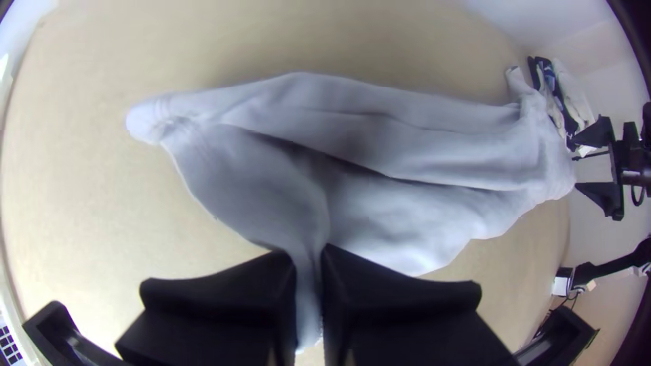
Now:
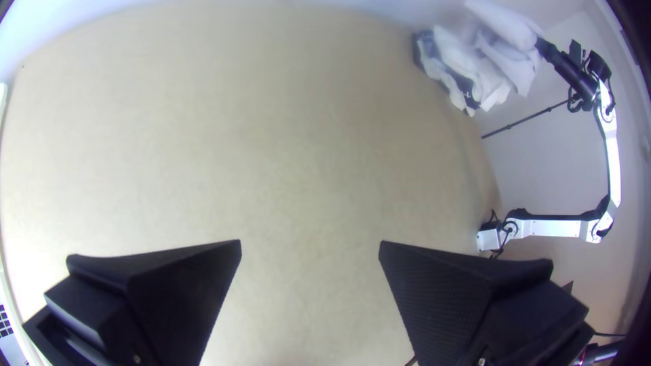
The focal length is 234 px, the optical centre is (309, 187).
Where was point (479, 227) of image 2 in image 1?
[555, 274]
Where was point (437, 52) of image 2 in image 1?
[560, 92]
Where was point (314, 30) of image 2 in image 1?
[479, 44]
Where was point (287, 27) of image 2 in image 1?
[460, 33]
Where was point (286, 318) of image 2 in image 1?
out of view
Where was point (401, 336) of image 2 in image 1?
out of view
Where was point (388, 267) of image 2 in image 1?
on the gripper
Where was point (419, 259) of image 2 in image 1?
on the gripper
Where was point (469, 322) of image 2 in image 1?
on the gripper
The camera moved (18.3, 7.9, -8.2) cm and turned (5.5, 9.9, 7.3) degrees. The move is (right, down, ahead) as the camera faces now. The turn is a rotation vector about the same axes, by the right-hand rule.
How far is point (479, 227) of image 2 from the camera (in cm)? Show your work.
In image 1: (555, 274)
Lens distortion: too large to triangulate
Depth ≈ 49.8 cm
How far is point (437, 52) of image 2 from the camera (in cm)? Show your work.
In image 1: (560, 92)
Lens distortion: too large to triangulate
Depth ≈ 46.4 cm
